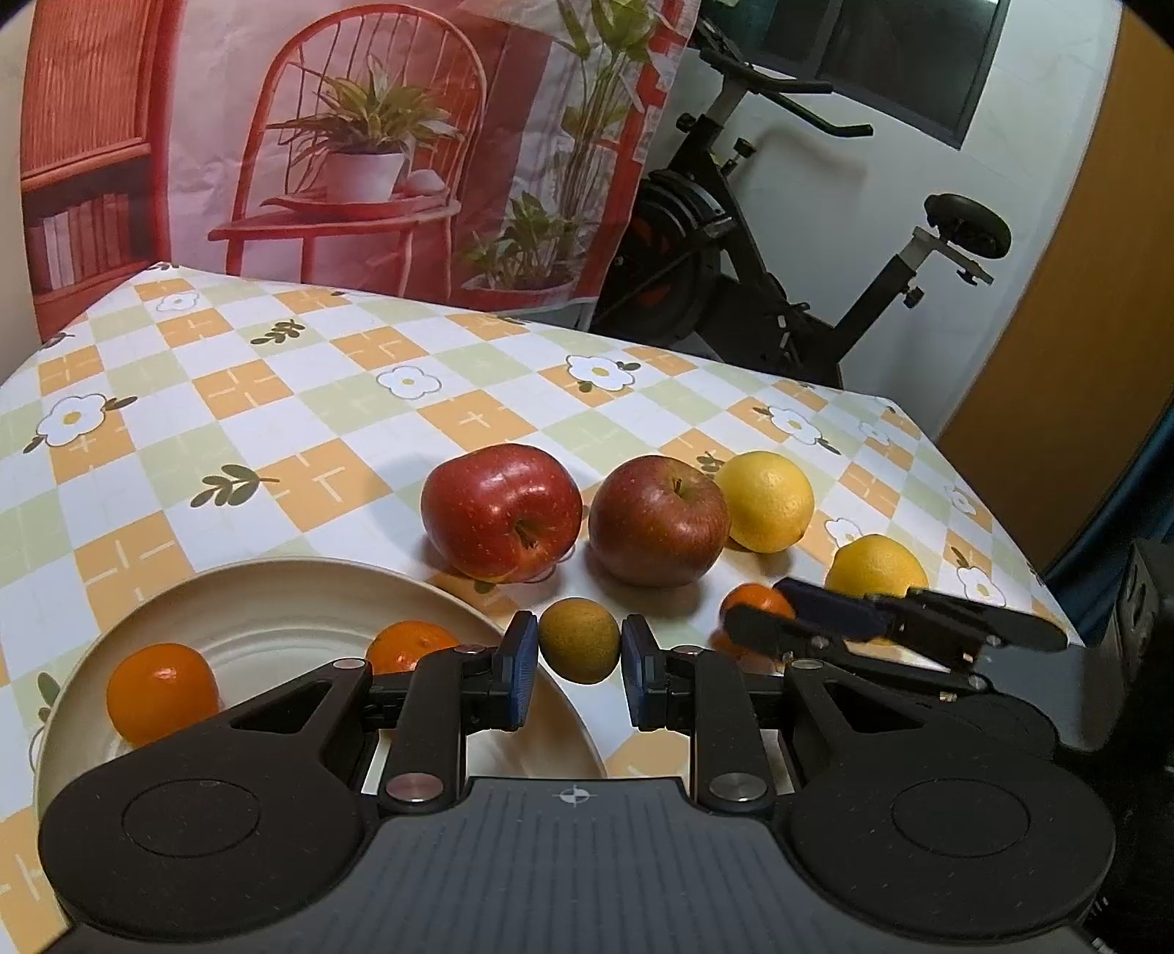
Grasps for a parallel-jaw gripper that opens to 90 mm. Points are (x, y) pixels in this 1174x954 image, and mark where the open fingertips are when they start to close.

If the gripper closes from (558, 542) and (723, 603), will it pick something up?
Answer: No

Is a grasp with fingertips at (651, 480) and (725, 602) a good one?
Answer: Yes

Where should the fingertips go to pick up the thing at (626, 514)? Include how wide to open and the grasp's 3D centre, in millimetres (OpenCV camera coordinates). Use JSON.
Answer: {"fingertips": [[593, 485], [732, 567]], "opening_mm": 81, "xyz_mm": [42, 14, 269]}

